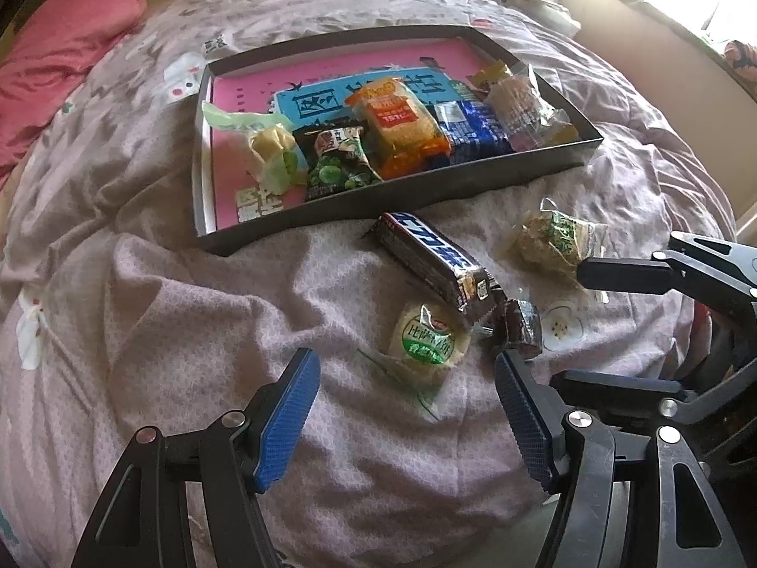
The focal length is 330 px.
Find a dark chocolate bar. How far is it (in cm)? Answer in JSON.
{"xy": [438, 261], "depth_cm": 15.7}
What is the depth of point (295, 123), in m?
0.229
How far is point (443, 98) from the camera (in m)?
0.265
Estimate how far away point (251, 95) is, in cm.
24.2
